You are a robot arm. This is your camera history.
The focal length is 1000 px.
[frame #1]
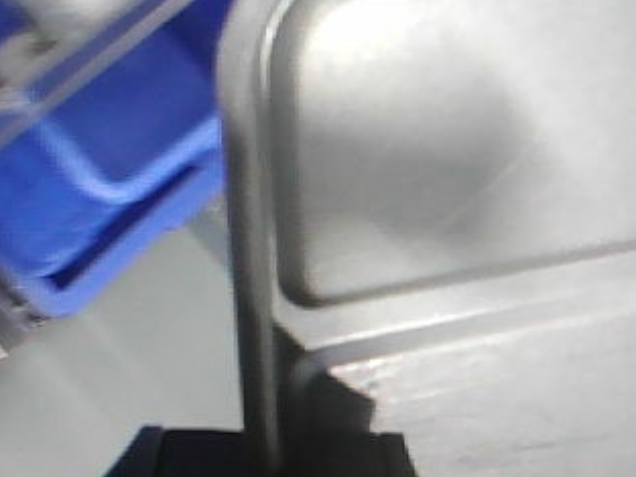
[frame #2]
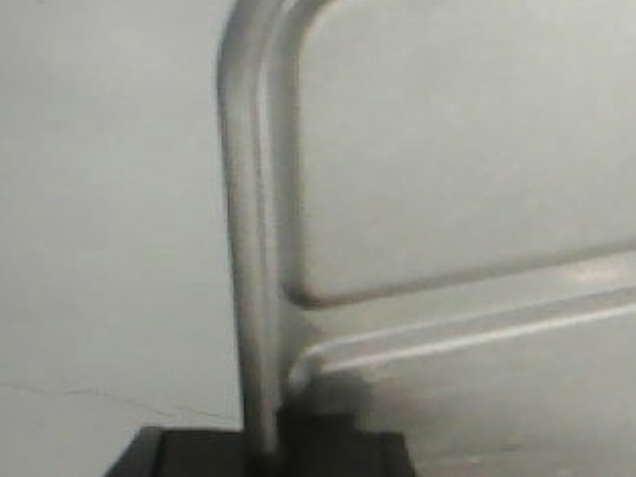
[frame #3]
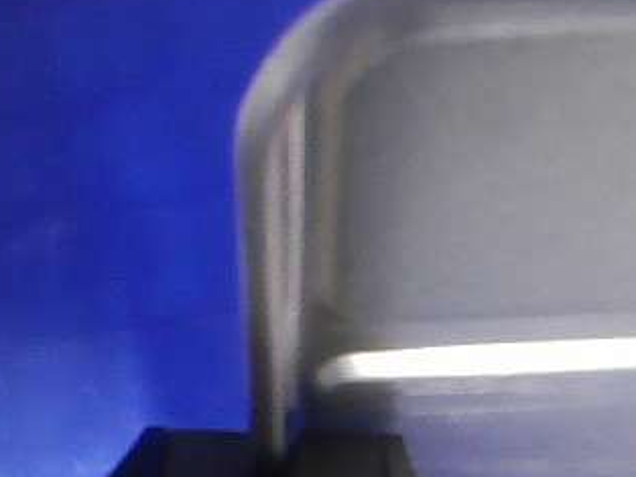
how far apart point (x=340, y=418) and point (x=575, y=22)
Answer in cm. 5.4 cm.
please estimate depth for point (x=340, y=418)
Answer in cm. 12.6 cm.
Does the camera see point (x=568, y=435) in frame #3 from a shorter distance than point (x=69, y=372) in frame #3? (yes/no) Yes.
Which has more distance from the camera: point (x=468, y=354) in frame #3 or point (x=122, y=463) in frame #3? Point (x=468, y=354) in frame #3.
